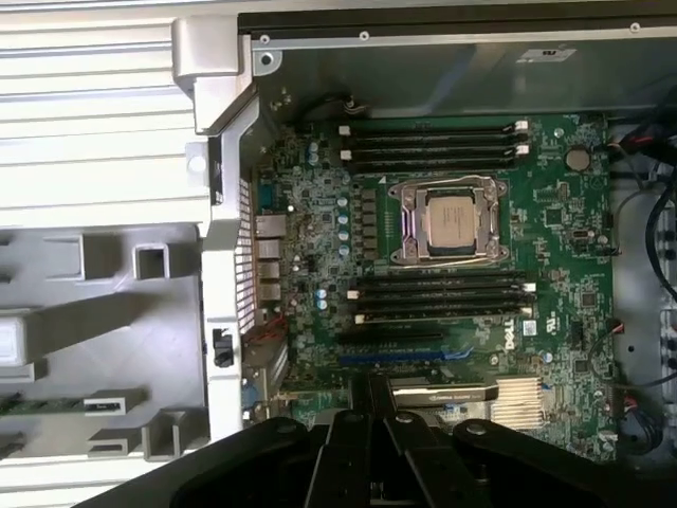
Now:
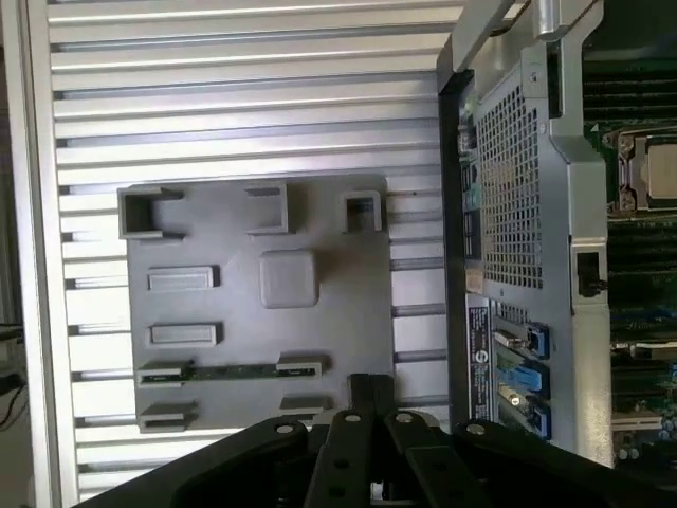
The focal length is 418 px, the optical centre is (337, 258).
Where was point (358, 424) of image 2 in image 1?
on the gripper
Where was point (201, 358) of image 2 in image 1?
[26, 392]
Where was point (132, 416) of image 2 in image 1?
out of view
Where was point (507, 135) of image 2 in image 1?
hidden
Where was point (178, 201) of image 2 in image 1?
[5, 247]
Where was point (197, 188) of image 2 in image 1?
[18, 235]
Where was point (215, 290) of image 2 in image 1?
hidden
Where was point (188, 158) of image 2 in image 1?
[16, 206]
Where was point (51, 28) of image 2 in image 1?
out of view
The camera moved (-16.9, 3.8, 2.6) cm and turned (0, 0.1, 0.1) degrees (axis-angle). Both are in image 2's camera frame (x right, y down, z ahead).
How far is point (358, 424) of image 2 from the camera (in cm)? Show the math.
Match in image 1: it moves with the camera, so can't triangulate
Estimated depth ~ 10.5 cm
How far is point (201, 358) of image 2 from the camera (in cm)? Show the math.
Match in image 1: (26, 392)
Lens distortion: small
Without the rotation = (26, 392) rotated by (0, -0.1, -0.1) degrees = (25, 393)
Shift in x = 25 - 201 = -176 px
Pixels from centre = 25 - 337 = -312 px
Depth = (focal length * move right - pixels from centre * move ahead) / shift = (418 * (-16.9) - (-312) * 2.6) / (-176) = (-7064.2 - (-811.2)) / (-176) = -6253 / (-176) = 35.5 cm
